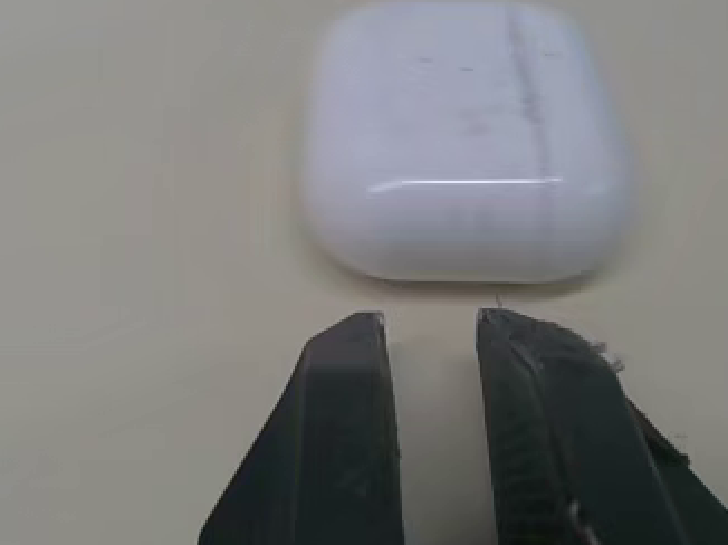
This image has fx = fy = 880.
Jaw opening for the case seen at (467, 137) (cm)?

4.1 cm

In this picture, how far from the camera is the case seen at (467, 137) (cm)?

10.8 cm

